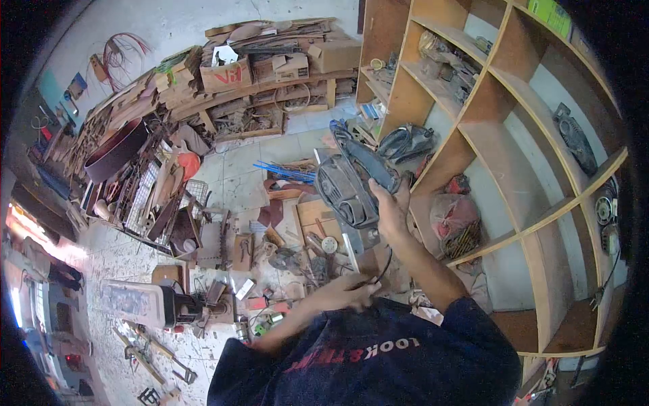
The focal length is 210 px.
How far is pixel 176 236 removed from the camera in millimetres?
1079

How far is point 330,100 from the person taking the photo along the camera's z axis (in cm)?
196.0

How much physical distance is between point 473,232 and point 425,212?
0.273 m

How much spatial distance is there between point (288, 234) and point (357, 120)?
100.1 centimetres

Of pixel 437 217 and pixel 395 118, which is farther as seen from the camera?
pixel 395 118

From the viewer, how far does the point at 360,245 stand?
443mm

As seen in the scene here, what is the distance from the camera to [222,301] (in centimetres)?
130.4

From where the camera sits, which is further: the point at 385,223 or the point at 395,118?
the point at 395,118

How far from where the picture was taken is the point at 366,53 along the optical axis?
0.893m

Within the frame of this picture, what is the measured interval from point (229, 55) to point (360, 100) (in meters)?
1.154

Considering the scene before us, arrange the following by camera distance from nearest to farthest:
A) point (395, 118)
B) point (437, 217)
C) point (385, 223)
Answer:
point (385, 223) → point (437, 217) → point (395, 118)

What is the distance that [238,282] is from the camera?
1414 millimetres

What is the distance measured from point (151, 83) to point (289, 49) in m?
1.322

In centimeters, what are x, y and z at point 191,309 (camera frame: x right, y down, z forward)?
(-53.5, 41.7, 69.7)

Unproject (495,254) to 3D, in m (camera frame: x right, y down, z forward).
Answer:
(0.867, 0.204, 0.715)

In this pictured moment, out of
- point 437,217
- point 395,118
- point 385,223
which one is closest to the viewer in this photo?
point 385,223

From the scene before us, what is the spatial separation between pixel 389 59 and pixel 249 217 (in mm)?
1533

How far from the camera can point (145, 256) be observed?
1.477 meters

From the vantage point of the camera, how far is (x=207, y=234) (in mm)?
1507

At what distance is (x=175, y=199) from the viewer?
0.918m

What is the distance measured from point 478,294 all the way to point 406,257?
2.616 feet

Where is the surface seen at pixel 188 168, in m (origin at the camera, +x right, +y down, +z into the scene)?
(-0.657, -0.225, 0.896)
